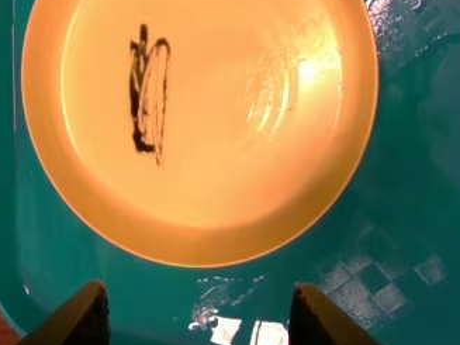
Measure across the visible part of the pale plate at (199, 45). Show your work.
Actual size ≈ 18.6 cm
Opposite edges: (21, 78), (376, 78)
Size in pixels = 376 - 21 = 355 px
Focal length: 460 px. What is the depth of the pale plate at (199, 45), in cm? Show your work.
Depth = focal length × actual size / size in pixels = 460 × 18.6 / 355 = 24.1 cm
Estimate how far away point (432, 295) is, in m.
0.217
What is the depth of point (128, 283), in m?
0.273
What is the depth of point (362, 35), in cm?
20.3
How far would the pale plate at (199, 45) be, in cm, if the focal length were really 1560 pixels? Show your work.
Depth = focal length × actual size / size in pixels = 1560 × 18.6 / 355 = 81.7 cm
